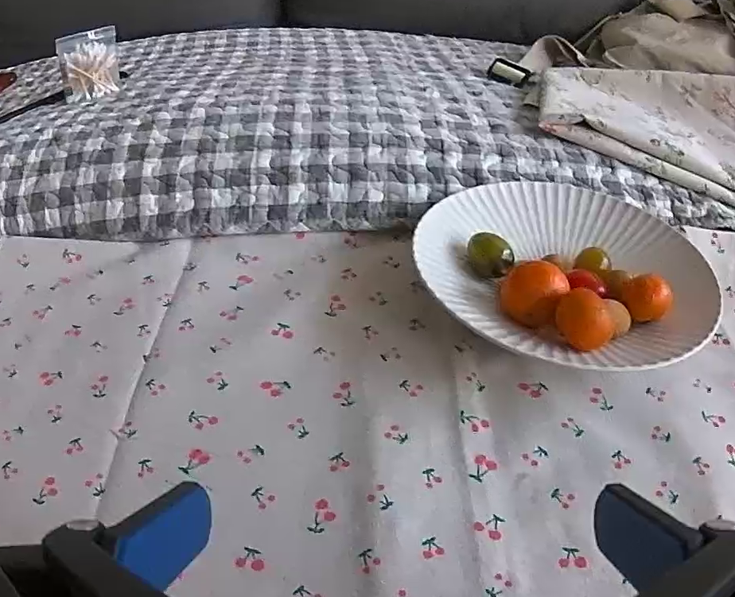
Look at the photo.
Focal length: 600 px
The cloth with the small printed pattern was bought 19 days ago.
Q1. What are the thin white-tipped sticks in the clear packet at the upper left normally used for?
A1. Cleaning or applying makeup

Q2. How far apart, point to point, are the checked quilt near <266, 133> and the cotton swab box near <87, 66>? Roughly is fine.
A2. 277 mm

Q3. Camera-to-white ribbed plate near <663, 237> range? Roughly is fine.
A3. 415 mm

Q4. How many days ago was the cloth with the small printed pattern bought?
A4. The cloth was bought 19 days ago.

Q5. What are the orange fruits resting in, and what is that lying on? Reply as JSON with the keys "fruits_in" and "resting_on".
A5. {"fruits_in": "white ribbed plate", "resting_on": "cherry-print cloth"}

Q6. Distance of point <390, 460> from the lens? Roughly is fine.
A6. 299 mm

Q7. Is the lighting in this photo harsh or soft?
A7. Soft, fairly even light

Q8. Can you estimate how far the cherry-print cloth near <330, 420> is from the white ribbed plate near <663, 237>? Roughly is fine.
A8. 289 mm

